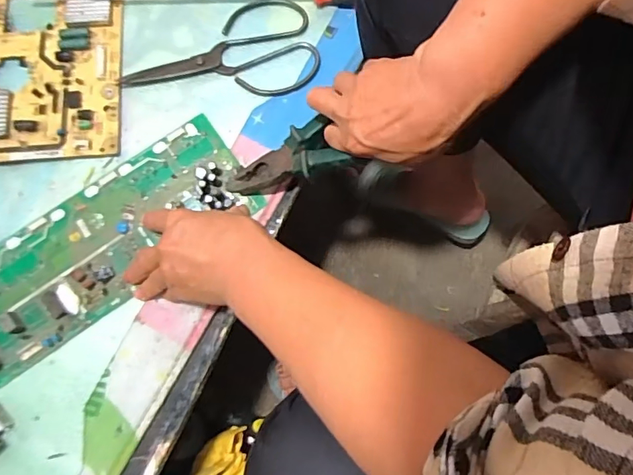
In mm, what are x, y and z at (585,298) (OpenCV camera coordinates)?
(115, 26, 203)

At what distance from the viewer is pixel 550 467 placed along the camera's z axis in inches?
6.52

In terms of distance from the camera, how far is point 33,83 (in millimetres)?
483

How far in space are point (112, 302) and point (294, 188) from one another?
202 millimetres

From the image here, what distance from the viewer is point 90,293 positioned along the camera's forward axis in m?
0.45

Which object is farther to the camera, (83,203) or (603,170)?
(83,203)

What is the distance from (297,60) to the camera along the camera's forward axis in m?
0.50

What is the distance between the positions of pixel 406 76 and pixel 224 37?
23.7cm

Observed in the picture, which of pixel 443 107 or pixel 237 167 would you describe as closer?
pixel 443 107

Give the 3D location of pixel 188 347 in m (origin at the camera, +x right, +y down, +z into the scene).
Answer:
(-0.119, 0.103, 0.450)

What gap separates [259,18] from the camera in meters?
0.51

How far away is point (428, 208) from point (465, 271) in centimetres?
14.6

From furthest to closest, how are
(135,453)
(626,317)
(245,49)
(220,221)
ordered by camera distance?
(245,49) > (135,453) > (220,221) > (626,317)

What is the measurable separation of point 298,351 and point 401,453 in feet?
0.28

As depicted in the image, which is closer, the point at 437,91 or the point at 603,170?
the point at 437,91

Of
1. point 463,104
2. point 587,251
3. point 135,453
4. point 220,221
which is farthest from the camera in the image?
point 135,453

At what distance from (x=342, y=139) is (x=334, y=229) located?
382 mm

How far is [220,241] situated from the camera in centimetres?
36.4

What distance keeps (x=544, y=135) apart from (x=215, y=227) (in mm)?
270

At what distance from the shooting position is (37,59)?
0.49 m

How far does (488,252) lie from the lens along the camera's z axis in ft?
2.49

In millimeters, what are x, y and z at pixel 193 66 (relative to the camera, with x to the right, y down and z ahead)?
(-125, -174, 490)

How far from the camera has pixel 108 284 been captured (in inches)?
17.82
